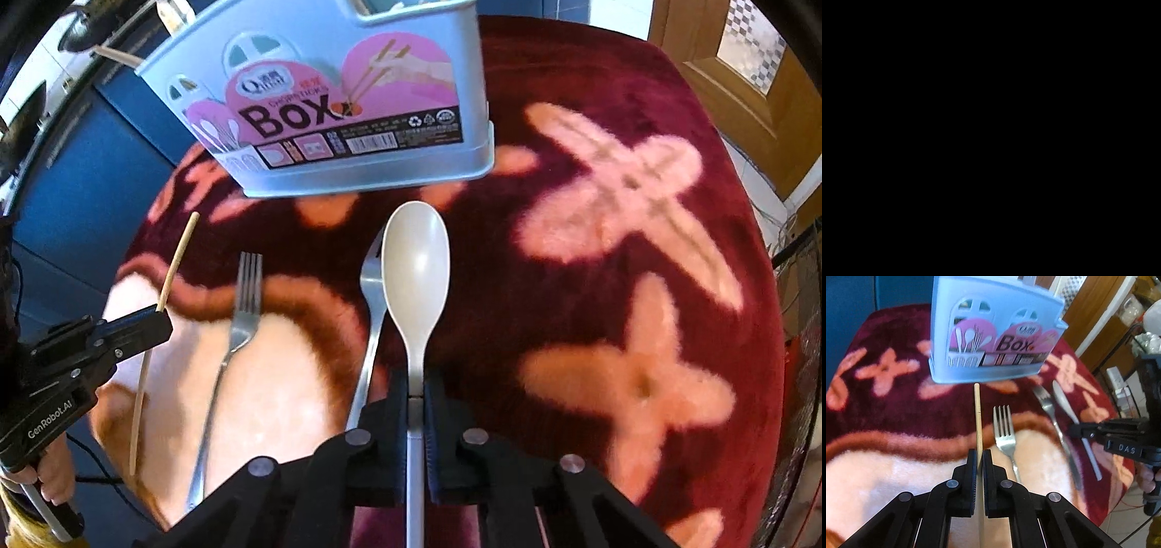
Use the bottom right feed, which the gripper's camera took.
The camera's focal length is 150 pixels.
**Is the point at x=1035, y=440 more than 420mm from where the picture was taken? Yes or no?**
No

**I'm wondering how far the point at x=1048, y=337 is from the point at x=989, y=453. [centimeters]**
17.5cm

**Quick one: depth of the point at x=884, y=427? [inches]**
5.2in

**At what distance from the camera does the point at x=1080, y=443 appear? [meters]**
0.206m

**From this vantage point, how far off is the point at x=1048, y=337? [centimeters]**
18.9cm

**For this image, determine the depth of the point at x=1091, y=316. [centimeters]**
106.4cm

